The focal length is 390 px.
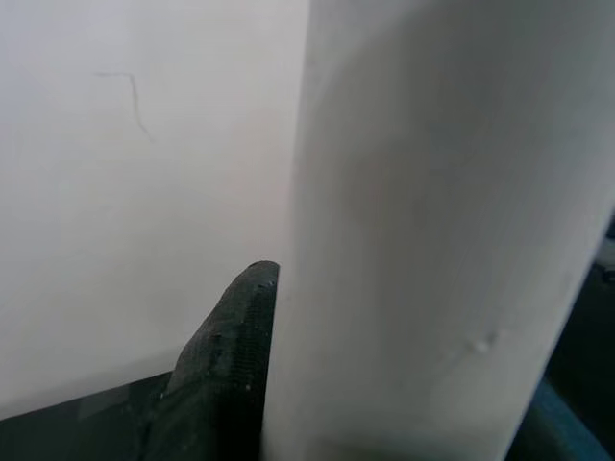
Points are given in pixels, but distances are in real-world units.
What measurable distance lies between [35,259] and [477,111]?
0.53 metres

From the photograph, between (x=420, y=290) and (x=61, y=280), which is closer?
(x=420, y=290)

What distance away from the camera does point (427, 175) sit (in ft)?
0.29

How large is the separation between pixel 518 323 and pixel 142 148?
0.46m

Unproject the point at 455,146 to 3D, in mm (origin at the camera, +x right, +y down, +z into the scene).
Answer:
(31, -19, 86)

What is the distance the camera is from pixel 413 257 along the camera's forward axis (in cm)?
8.0

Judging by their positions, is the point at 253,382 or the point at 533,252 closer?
the point at 253,382

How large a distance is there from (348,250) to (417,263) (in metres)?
0.02

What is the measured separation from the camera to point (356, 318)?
0.08 meters

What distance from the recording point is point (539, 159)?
3.40 inches

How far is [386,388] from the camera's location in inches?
2.85

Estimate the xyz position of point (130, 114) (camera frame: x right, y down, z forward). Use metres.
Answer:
(-0.205, -0.132, 0.439)

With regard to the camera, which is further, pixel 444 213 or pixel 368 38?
pixel 368 38

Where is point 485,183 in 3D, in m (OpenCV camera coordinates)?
(0.036, -0.010, 0.082)

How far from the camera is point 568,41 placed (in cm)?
8.6

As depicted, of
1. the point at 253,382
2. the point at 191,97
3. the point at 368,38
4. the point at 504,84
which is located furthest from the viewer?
the point at 191,97

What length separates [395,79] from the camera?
0.346 ft

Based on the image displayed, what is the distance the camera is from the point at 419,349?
2.90 inches

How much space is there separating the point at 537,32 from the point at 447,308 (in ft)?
0.21

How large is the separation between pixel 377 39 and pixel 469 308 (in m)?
0.09

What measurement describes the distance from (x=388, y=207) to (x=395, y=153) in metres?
0.02

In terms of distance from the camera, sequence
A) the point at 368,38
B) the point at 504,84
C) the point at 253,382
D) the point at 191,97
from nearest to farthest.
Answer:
the point at 253,382 → the point at 504,84 → the point at 368,38 → the point at 191,97

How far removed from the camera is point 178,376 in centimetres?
6.3
